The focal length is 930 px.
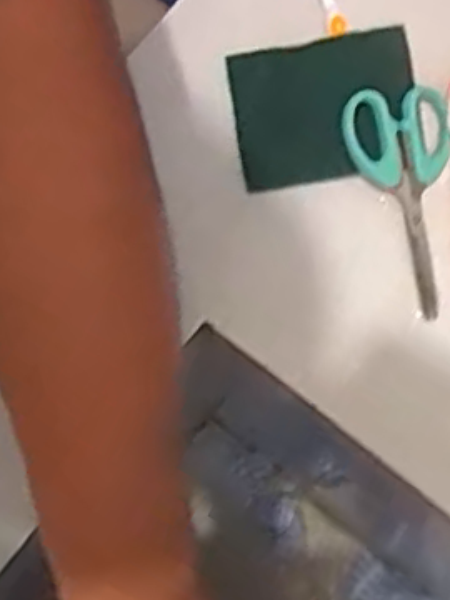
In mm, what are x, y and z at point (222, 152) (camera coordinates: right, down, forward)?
(-1, -82, 509)

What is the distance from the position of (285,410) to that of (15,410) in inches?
21.39

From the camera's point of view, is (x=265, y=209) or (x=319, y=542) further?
(x=319, y=542)

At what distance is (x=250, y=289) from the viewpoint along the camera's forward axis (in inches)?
19.88

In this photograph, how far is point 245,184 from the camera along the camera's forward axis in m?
0.51

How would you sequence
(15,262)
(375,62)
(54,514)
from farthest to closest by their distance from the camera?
(375,62) → (54,514) → (15,262)

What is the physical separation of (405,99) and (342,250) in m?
0.09

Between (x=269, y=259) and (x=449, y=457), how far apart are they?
0.14 metres

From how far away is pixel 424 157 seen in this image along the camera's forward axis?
19.53 inches

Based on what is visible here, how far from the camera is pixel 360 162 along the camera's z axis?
1.588ft

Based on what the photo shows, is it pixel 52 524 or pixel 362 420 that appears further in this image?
pixel 362 420

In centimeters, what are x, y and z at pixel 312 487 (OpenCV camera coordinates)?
(8.2, 17.4, 88.4)

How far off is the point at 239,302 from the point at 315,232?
0.185 feet

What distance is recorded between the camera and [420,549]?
2.822ft

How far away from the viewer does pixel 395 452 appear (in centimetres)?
49.0

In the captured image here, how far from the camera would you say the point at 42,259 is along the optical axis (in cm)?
33.4

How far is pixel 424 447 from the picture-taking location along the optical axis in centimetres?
48.9

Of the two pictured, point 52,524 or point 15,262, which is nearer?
point 15,262

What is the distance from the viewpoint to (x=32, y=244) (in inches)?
13.07

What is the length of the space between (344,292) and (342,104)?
0.10m

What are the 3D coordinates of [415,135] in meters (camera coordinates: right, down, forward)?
(0.103, -0.089, 0.496)

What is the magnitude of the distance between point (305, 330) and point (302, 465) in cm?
41.0

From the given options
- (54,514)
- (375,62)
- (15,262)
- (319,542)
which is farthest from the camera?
(319,542)
